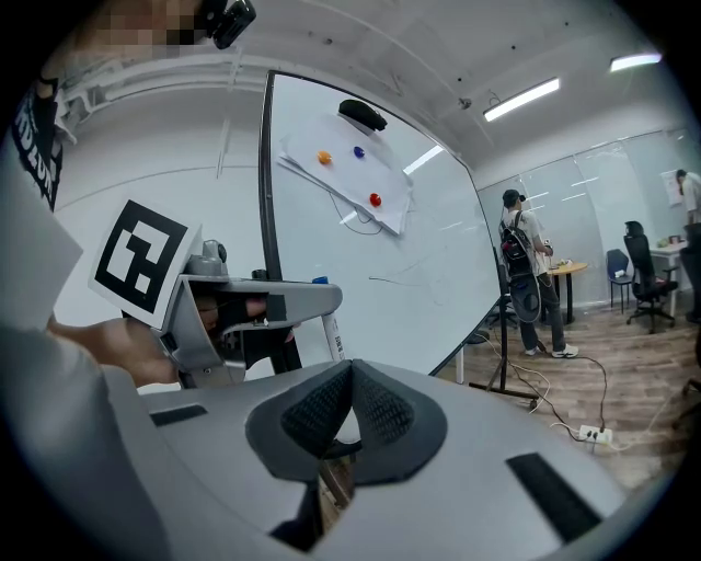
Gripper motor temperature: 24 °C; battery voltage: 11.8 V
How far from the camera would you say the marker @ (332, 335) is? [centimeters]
~17.1 cm
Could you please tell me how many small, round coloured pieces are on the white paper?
Three pieces
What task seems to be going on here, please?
Handling a pen-like marker by a whiteboard
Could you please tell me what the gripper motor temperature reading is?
The gripper motor temperature reads 24 °C.
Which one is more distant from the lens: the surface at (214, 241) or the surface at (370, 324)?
the surface at (370, 324)
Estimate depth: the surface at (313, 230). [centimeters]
~26.1 cm
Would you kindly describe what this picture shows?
A fisheye view of a bright office shows gripper jaws in front of a whiteboard with paper pinned to it, another hand-held gripper on the left, and two people in the background on the right.
